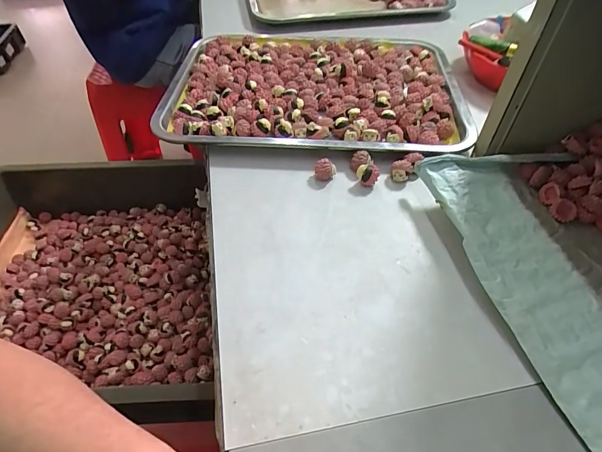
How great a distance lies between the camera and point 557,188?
1.083 feet

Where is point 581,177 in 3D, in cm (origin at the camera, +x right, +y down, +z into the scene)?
(24.3, -4.2, 32.7)

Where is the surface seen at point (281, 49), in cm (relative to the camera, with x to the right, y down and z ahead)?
(-2.7, -24.8, 52.9)

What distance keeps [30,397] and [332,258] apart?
22.4 centimetres

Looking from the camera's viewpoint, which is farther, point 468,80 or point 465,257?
point 468,80

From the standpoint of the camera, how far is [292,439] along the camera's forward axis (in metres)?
0.23

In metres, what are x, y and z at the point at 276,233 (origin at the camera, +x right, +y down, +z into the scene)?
(-0.022, 0.007, 0.341)

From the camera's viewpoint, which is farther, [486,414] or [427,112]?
[427,112]

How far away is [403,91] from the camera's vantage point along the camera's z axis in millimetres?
460

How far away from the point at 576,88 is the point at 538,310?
0.737 feet

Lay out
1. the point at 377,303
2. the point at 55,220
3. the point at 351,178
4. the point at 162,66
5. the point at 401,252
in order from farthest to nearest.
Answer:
the point at 162,66 → the point at 55,220 → the point at 351,178 → the point at 401,252 → the point at 377,303

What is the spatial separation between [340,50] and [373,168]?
243 mm

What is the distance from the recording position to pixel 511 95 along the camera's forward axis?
1.096 ft

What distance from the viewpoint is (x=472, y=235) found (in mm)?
295

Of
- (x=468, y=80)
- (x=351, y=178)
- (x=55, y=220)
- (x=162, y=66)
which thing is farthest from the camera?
(x=162, y=66)

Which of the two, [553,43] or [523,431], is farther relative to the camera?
[553,43]

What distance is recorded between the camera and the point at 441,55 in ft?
1.69

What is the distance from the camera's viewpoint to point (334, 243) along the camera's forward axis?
331 millimetres

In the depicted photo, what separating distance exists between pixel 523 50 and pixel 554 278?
0.605ft

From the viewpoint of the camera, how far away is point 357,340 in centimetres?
27.0

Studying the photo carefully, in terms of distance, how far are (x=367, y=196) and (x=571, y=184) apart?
0.18 metres

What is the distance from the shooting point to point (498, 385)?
249mm

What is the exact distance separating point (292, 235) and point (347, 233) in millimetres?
49
